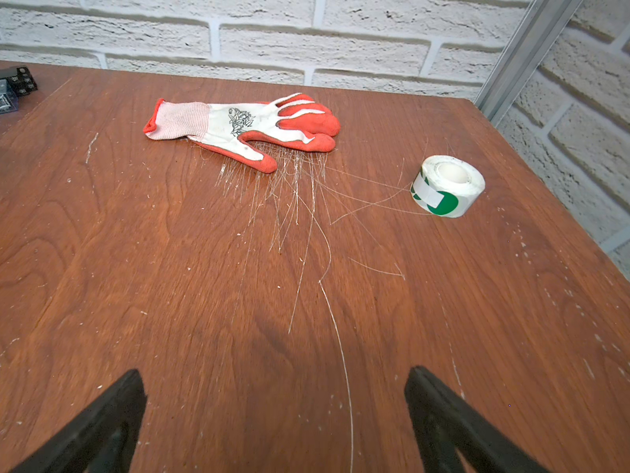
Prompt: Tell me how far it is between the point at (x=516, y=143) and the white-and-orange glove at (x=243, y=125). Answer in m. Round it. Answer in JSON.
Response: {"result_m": 0.40}

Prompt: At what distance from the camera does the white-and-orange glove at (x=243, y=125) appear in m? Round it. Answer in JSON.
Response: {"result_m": 0.29}

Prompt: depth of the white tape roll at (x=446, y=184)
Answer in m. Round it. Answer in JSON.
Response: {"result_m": 0.25}

